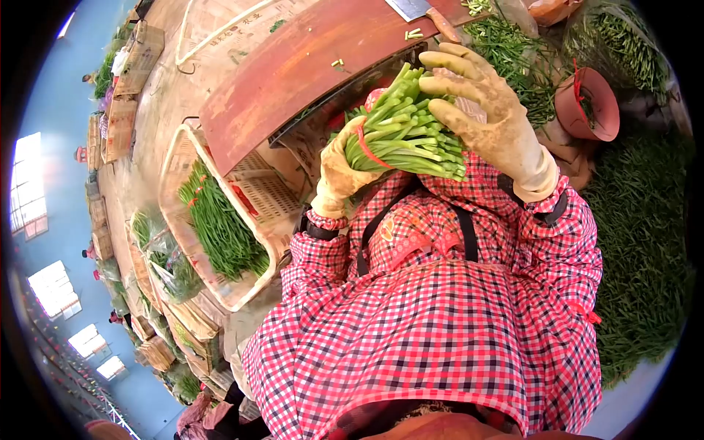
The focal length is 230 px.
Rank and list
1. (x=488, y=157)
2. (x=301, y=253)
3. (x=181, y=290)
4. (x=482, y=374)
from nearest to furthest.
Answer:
(x=482, y=374) → (x=488, y=157) → (x=301, y=253) → (x=181, y=290)

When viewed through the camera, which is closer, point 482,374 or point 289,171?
point 482,374

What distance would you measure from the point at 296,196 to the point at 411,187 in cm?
63.1

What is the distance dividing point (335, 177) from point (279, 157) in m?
0.68

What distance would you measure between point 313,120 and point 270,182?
0.994 feet

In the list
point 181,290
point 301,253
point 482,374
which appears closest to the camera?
point 482,374

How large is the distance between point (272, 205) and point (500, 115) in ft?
2.50

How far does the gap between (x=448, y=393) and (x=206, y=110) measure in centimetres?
85.8

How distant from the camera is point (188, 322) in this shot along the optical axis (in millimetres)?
1027

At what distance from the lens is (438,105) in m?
0.19

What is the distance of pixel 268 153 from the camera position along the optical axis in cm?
95.4

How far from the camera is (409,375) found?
0.13 metres

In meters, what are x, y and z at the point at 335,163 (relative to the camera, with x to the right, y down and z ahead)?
(-0.035, -0.078, 0.352)

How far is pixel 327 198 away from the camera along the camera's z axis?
386mm

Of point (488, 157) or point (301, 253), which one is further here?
point (301, 253)

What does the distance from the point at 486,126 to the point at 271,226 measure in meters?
0.66

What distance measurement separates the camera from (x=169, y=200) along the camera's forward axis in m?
0.81

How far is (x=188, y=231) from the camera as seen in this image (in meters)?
0.84

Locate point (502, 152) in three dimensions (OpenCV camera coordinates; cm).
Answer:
(12.9, -5.3, 16.8)

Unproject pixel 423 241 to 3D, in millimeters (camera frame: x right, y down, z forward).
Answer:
(91, 40, 302)

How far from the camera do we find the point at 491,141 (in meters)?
0.17

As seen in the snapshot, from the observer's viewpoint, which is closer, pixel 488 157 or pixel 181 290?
pixel 488 157

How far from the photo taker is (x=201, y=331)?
1.05 metres
